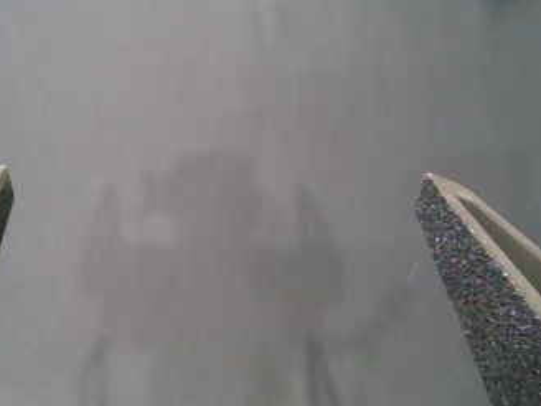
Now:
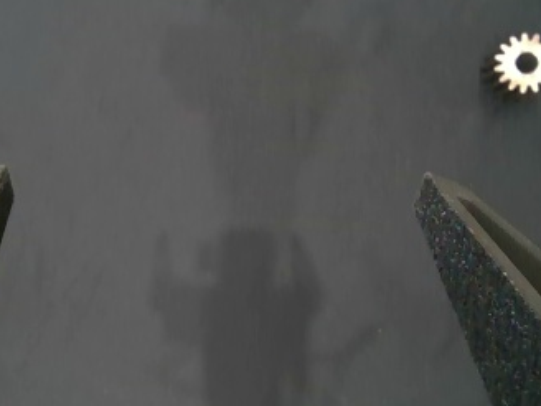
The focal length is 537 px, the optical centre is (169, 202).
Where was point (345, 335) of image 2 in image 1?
[363, 284]
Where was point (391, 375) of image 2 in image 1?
[446, 341]
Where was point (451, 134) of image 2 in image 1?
[453, 24]
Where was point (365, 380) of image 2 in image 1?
[406, 352]
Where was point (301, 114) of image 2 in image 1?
[263, 13]
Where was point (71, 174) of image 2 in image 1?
out of view
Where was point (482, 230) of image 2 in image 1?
on the gripper
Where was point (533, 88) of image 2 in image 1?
out of view
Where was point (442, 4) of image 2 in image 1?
out of view
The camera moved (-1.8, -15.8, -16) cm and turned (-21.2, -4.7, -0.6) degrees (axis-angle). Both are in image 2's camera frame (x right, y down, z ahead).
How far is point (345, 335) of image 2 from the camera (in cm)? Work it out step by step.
Match in image 1: (363, 284)
Lens distortion: small
With the camera's turn undone = (363, 284) rotated by (21.2, 4.7, 0.6) degrees = (418, 84)
Disparity in y = 84 - 335 = -251 px
Pixels from centre = 84 - 202 = -118 px
Depth = (focal length * move down - pixels from centre * move ahead) / disparity = (537 * (-15.8) - (-118) * (-16)) / (-251) = (-8484.6 - 1888) / (-251) = -10372.6 / (-251) = 41.3 cm
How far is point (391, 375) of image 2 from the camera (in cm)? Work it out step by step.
Match in image 1: (446, 341)
Lens distortion: small
With the camera's turn undone = (446, 341) rotated by (21.2, 4.7, 0.6) degrees = (496, 144)
Disparity in y = 144 - 375 = -231 px
Pixels from centre = 144 - 202 = -58 px
Depth = (focal length * move down - pixels from centre * move ahead) / disparity = (537 * (-15.8) - (-58) * (-16)) / (-231) = (-8484.6 - 928) / (-231) = -9412.6 / (-231) = 40.7 cm
